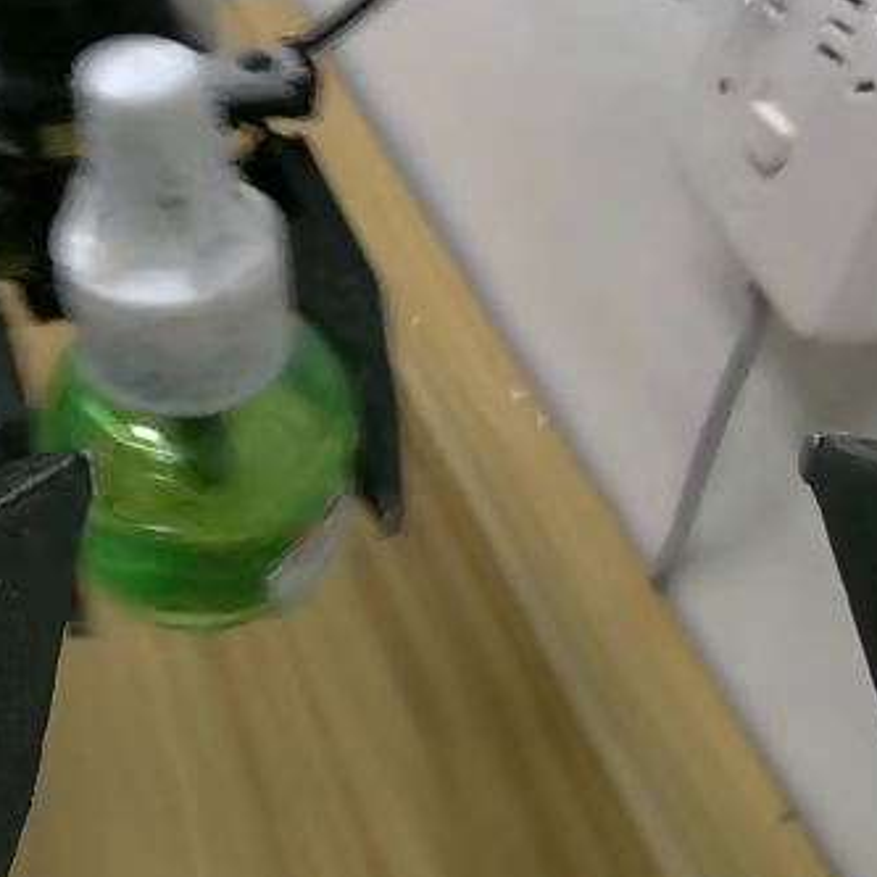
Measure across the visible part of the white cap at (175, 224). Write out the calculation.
Real size ~ 2.9 cm
Edge pixels: (52, 234), (281, 217)
Size in the image = sqrt((281 - 52)**2 + (234 - 217)**2) = 230 px
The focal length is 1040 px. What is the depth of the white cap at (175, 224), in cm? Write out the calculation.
Depth = focal length * real size / size in the image = 1040 * 2.9 / 230 = 13.1 cm
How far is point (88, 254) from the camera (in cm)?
12.5
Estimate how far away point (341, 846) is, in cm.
32.6
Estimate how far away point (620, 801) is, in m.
0.34
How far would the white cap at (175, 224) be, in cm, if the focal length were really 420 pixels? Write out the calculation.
Depth = focal length * real size / size in the image = 420 * 2.9 / 230 = 5.3 cm
